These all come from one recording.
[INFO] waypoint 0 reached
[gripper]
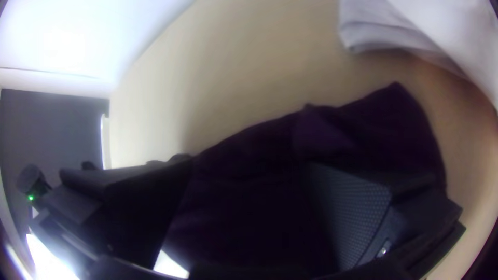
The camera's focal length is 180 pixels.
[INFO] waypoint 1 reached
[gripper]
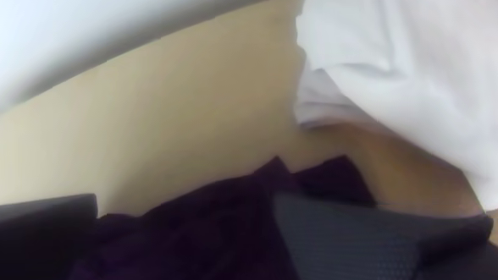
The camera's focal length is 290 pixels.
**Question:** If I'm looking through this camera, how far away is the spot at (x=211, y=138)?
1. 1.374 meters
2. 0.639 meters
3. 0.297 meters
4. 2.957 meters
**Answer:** 3

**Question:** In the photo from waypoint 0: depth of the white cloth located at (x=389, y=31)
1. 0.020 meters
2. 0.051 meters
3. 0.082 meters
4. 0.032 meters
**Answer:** 3

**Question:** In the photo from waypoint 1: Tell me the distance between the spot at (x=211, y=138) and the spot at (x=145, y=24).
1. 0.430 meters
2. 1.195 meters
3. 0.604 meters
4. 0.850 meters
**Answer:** 1

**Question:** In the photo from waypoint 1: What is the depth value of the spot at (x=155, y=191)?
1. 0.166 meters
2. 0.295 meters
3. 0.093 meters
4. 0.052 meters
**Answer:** 2

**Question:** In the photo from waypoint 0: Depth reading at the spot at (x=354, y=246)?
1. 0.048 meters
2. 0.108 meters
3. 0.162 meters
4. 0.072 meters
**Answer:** 1

